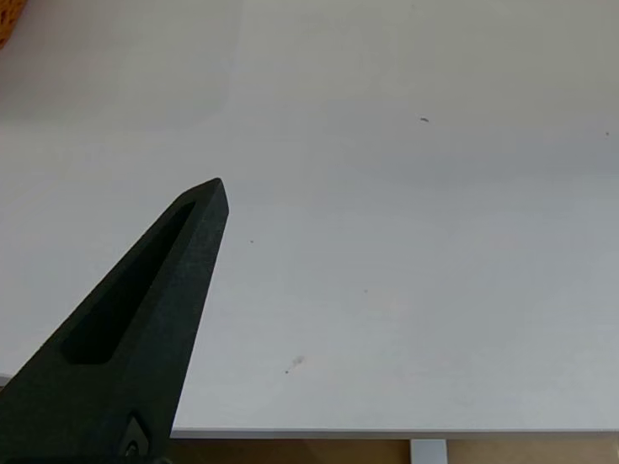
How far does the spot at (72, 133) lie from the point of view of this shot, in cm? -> 37.1 cm
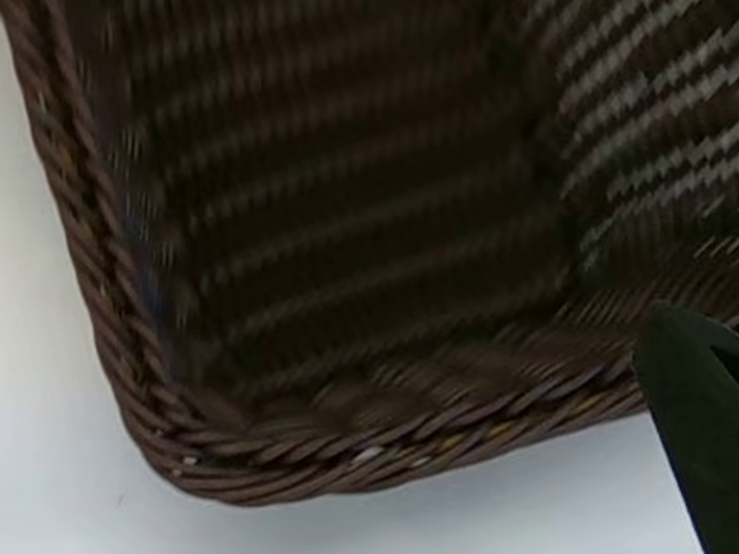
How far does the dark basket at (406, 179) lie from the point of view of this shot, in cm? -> 36.2 cm
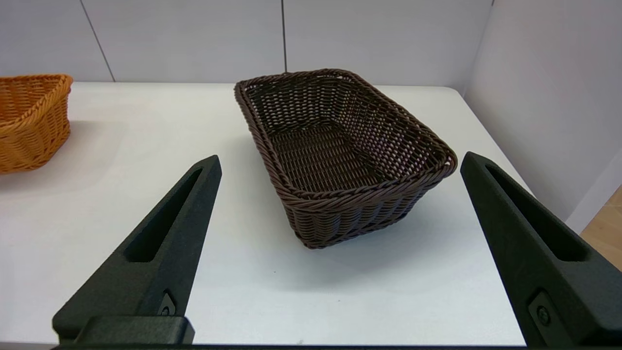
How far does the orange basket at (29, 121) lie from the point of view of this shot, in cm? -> 41.2 cm
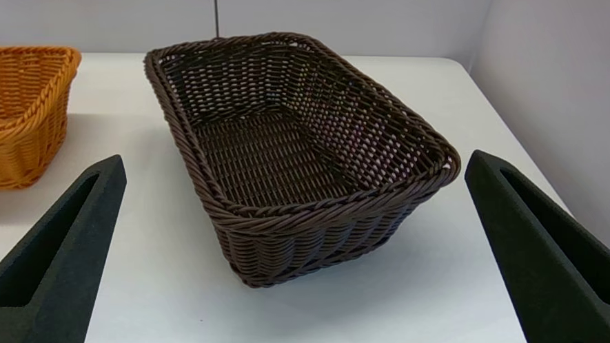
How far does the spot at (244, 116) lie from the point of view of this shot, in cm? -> 53.9 cm
